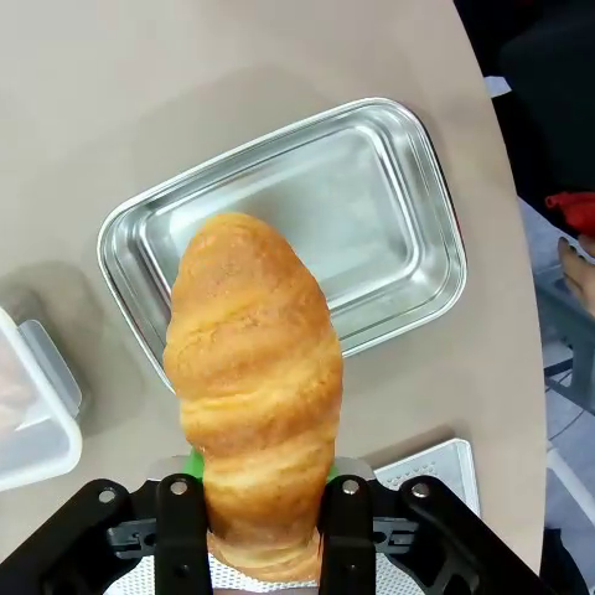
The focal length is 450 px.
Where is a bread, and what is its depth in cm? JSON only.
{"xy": [253, 362], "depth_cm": 10.1}
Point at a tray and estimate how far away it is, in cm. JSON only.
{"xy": [347, 182], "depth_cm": 26.7}
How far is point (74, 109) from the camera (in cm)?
25.0
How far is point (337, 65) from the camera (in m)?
0.244
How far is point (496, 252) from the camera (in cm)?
28.5
